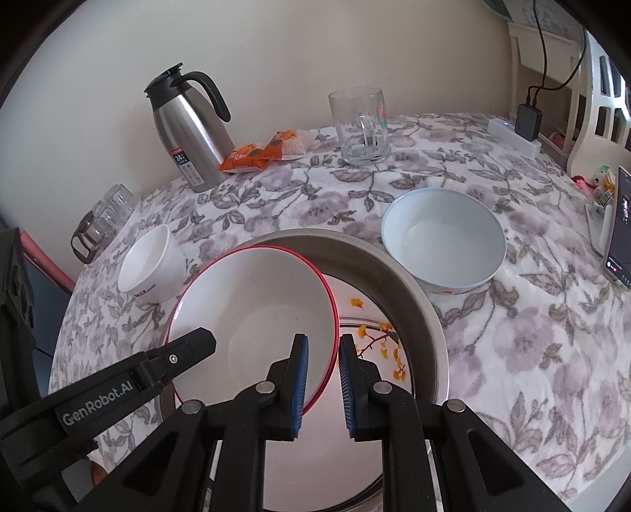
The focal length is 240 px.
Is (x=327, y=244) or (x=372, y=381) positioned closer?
(x=372, y=381)

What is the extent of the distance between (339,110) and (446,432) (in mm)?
370

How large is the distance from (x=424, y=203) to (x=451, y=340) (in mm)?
136

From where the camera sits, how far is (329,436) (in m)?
0.143

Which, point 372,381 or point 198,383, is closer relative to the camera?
point 372,381

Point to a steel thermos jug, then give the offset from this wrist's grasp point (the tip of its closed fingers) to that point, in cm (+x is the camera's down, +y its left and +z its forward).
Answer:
[189,130], offset (-31.4, 24.5, 21.6)

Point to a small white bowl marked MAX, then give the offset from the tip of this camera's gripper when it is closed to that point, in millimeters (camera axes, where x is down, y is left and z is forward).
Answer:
(152, 272), offset (-43, 211, 123)

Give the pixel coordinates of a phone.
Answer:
[617, 225]

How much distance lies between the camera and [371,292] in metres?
0.174

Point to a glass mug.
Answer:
(363, 126)

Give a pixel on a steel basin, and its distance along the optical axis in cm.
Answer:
(414, 292), 15.4 cm

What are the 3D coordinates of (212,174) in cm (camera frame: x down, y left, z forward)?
(-20.9, 21.7, 42.4)

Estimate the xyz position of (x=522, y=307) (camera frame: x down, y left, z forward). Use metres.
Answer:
(0.030, -0.199, 0.175)

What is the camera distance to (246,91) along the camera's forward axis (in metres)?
0.409

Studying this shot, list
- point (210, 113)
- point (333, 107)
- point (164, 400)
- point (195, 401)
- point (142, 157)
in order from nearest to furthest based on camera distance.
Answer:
point (195, 401) → point (164, 400) → point (333, 107) → point (210, 113) → point (142, 157)

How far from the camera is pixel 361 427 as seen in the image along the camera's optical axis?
2.59 inches

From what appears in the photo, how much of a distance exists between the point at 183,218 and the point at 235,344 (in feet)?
1.132

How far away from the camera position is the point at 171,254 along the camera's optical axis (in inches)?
11.07

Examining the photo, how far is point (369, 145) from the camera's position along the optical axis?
1.049ft

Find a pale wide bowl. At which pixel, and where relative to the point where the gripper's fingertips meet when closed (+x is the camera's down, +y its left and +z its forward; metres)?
(444, 240), offset (-0.073, -0.123, 0.088)

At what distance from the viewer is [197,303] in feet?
0.527

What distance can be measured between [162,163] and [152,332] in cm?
52.3

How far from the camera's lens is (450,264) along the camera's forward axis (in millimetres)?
209
